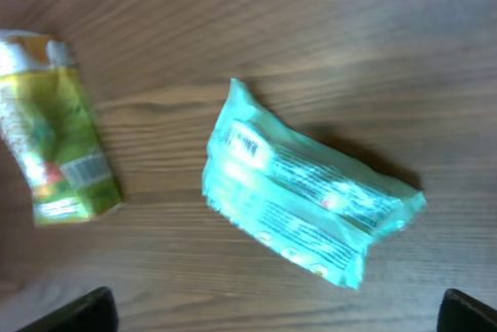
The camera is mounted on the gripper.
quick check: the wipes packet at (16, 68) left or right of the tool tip Compared with the jaws, the wipes packet at (16, 68) is off to the left.
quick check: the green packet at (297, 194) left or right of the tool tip Compared with the jaws, the green packet at (297, 194) is off to the right.
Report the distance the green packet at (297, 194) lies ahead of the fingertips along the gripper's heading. In the pointing direction, the distance still to close between the jaws and the green packet at (297, 194) is 8.9 centimetres.
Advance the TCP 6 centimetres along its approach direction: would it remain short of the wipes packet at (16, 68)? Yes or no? Yes
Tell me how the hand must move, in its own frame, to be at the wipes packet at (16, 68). The fingertips will meet the wipes packet at (16, 68) after a gripper-frame move of 16.8 centimetres left, 5.0 centimetres up and 15.2 centimetres forward.
